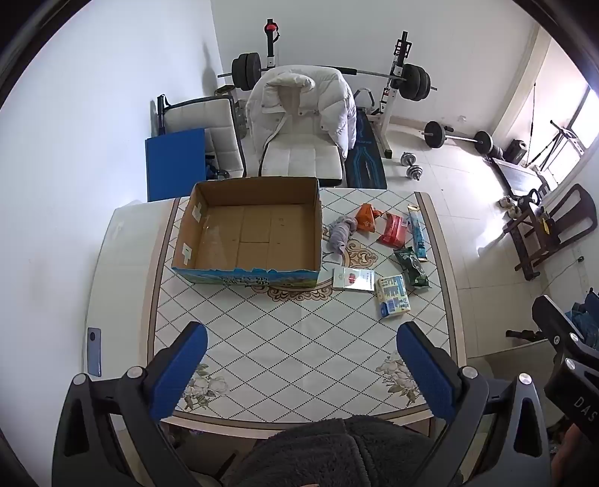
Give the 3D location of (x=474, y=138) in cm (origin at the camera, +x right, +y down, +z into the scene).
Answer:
(216.0, -134.4, 201.2)

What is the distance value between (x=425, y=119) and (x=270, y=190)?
2.376 meters

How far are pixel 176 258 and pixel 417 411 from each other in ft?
2.299

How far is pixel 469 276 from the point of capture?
1.300m

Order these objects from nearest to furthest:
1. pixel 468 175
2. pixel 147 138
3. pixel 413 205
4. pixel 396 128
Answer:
pixel 413 205
pixel 147 138
pixel 468 175
pixel 396 128

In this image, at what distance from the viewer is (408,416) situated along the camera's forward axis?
39.3cm

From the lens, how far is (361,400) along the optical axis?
1.394 feet

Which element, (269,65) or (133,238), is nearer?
(133,238)

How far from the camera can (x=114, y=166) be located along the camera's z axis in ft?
2.182

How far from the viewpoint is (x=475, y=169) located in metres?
1.836

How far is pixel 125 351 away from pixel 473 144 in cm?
348.6

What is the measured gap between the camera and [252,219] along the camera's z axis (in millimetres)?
641

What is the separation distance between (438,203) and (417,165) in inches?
17.38

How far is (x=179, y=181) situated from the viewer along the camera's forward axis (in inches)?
37.59

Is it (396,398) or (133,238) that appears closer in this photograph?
(396,398)

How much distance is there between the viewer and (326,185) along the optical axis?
45.78 inches

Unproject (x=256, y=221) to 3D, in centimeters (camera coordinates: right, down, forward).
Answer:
(-12.1, -6.2, 63.8)

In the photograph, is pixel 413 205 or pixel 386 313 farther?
pixel 413 205

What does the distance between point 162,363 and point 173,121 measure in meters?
1.195

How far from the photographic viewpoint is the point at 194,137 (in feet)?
2.995

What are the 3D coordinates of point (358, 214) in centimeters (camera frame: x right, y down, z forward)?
(16.5, -8.1, 62.2)

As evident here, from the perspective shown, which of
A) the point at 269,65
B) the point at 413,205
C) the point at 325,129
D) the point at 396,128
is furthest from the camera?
the point at 396,128

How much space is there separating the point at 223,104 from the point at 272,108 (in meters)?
0.325
